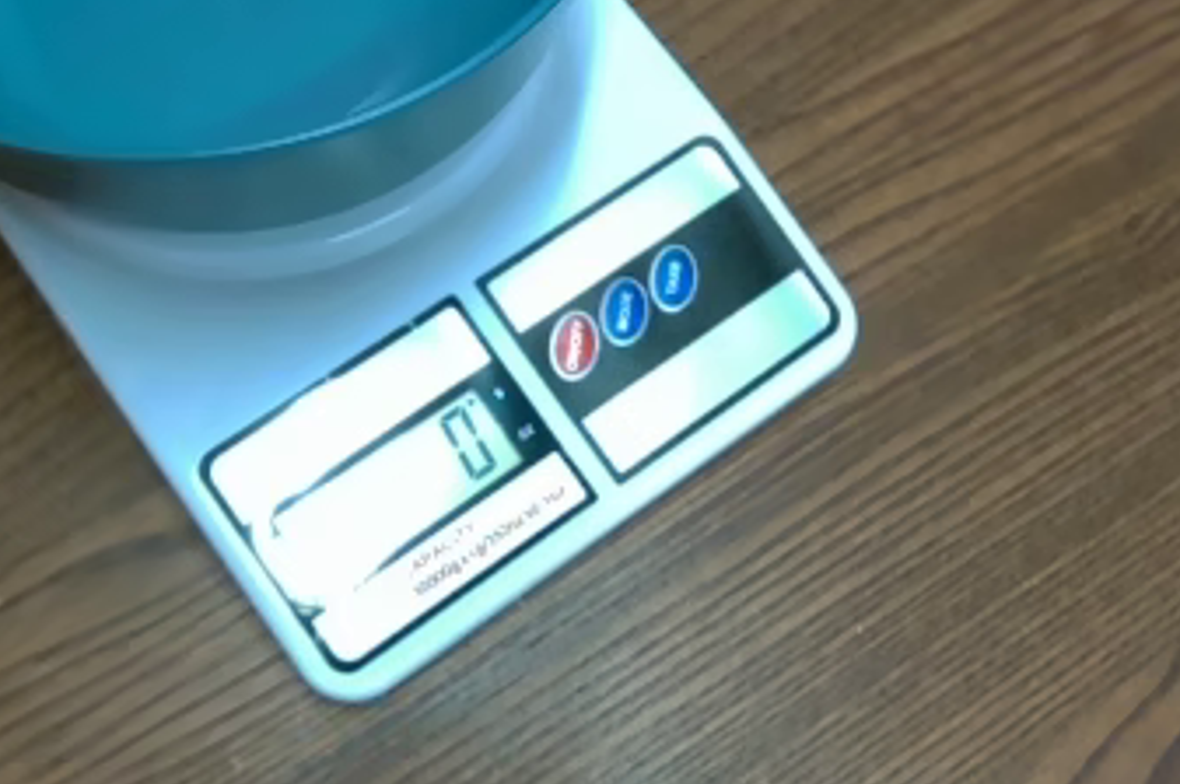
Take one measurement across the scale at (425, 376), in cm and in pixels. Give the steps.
True span ≈ 15.0 cm
Edges: (148, 447), (684, 76)
Span in pixels = sqrt((684 - 148)^2 + (447 - 76)^2) = 652 px
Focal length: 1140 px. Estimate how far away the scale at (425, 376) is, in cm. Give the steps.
Distance = focal length * true span / span in pixels = 1140 * 15.0 / 652 = 26.2 cm
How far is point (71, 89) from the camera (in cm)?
23.8
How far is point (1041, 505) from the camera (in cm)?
27.5
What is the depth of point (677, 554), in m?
0.265
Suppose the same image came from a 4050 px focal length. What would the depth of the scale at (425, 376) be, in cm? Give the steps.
Distance = focal length * true span / span in pixels = 4050 * 15.0 / 652 = 93.2 cm
